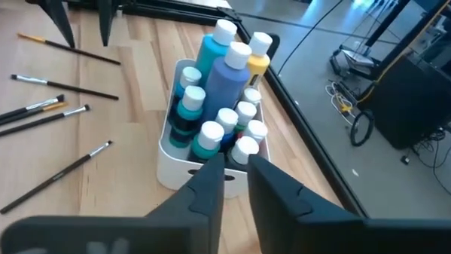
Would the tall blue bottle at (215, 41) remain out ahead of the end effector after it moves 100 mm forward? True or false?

True.

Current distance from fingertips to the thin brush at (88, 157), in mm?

277 mm.

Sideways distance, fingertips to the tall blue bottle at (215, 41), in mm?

Left by 12 mm.

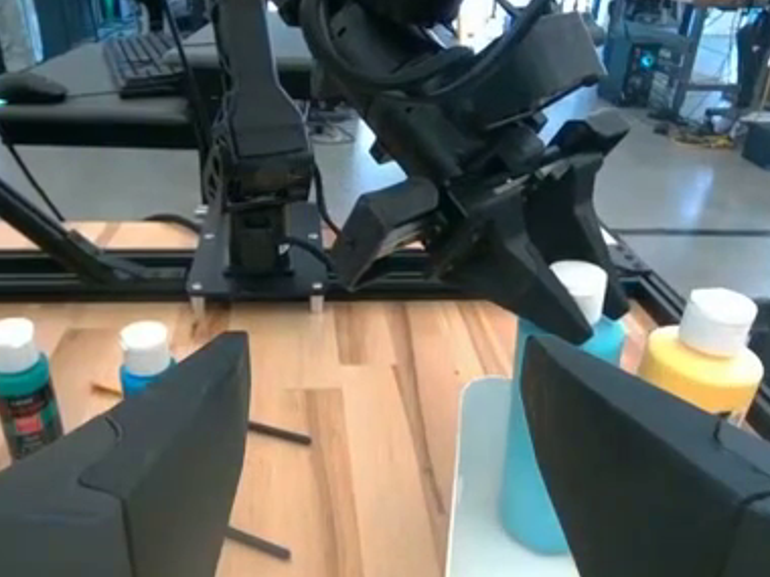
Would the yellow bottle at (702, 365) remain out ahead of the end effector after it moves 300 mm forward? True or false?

False.

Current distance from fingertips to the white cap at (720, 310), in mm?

243 mm.

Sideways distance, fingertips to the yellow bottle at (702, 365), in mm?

Right by 154 mm.

